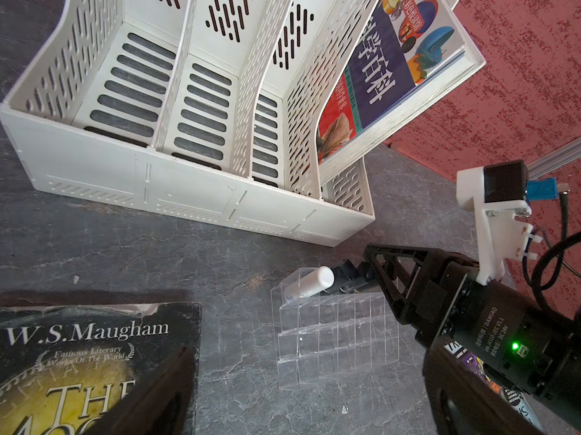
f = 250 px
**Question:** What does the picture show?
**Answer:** A black robotic arm reaches toward a clear compartmented holder with a white-capped item in it, near a white slotted file rack holding a book and a dark W.S. Maugham book on a grey surface.

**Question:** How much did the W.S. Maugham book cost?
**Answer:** I can't tell the book's price from this photo.

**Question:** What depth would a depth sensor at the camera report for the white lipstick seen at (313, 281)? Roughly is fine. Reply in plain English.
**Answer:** Looking through the camera, the white lipstick seen at (313, 281) is about 223 mm away.

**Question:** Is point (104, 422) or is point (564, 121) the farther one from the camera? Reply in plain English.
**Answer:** Between point (104, 422) and point (564, 121), the more distant from the lens is point (564, 121).

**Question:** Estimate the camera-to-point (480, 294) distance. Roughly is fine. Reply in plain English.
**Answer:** Point (480, 294) lies at roughly 176 mm from the camera.

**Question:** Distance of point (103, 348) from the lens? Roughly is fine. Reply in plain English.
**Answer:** The estimated depth of point (103, 348) from the camera is 195 mm.

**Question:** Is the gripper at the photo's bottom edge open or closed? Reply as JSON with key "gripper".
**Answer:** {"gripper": "open"}

